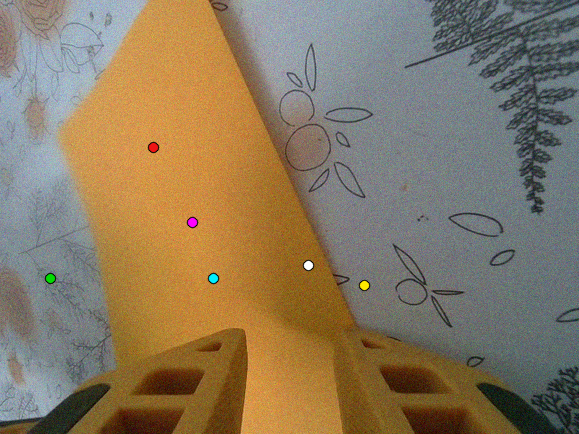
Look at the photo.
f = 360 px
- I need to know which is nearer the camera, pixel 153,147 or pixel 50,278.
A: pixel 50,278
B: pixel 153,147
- B
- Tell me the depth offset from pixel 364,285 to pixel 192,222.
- 2.5 cm
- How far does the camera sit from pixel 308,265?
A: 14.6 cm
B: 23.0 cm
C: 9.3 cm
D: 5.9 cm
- C
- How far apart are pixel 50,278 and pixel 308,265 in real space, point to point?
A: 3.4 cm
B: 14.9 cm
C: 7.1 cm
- B
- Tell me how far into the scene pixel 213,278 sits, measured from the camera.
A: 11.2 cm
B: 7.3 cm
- A
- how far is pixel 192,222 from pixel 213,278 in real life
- 1.9 cm
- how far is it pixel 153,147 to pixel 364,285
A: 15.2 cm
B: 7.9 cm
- B
